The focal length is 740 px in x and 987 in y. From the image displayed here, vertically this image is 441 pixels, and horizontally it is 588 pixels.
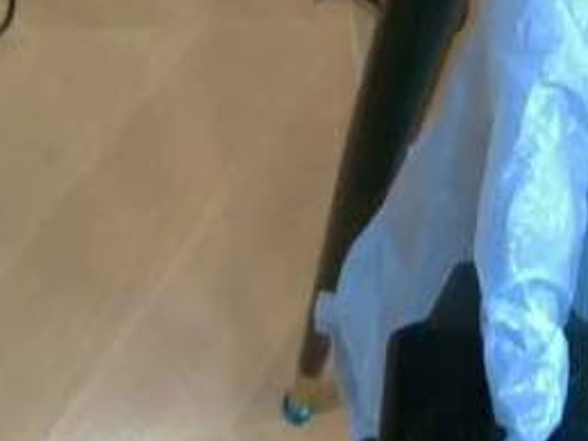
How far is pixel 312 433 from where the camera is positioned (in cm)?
85.1

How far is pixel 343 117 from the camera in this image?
97.9cm

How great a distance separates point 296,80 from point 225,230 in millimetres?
183

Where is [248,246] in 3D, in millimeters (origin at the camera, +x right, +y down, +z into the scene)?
(-48, 24, 918)

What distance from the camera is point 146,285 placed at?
89.6 centimetres

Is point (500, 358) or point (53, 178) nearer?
point (500, 358)

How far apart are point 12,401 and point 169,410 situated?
16.0 centimetres

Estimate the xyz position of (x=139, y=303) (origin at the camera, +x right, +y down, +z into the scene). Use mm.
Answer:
(-169, 72, 888)

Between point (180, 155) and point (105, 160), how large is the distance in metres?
0.085

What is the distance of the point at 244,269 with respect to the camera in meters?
0.908

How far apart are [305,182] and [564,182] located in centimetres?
84.9

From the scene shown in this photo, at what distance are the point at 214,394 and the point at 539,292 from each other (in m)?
0.785

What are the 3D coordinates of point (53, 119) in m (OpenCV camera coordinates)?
(-0.276, -0.087, 0.955)

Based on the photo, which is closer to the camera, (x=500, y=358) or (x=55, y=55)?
(x=500, y=358)

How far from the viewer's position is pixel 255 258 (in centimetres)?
91.3

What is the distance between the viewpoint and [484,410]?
9.8cm

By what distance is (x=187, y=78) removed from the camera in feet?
3.227

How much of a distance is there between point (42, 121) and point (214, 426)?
34.5 cm

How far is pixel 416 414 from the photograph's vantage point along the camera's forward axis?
10.0 cm

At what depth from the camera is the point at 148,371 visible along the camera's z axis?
86.4 cm
